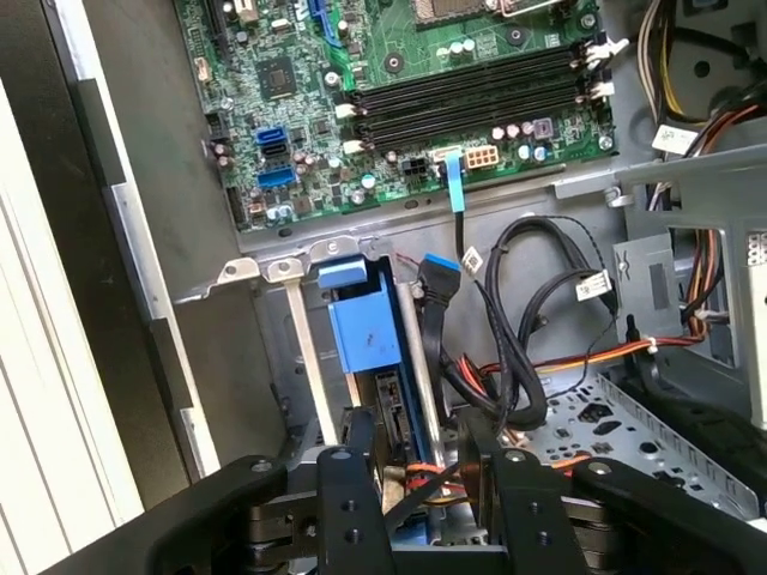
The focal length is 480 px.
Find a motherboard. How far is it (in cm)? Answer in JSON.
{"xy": [342, 102], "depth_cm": 27.6}
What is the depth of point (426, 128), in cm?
28.9
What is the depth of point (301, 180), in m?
0.30
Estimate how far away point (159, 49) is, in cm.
24.0
